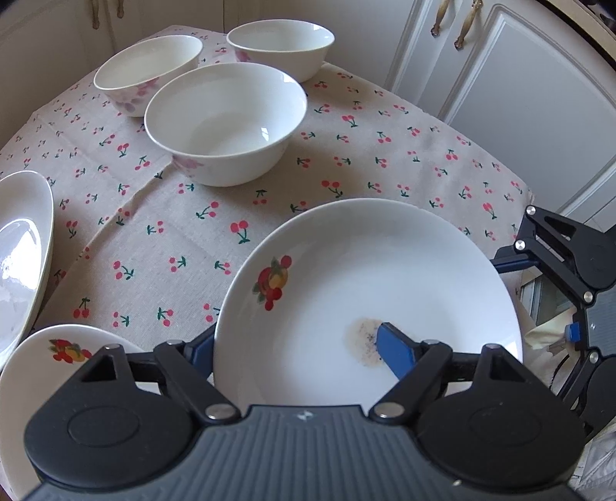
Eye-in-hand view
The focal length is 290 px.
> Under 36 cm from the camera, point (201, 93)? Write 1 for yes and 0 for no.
1
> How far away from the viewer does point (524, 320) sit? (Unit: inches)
It's 7.2 in away.
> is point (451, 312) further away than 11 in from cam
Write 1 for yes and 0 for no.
0
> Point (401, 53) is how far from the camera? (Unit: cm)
I'd estimate 51.5 cm.
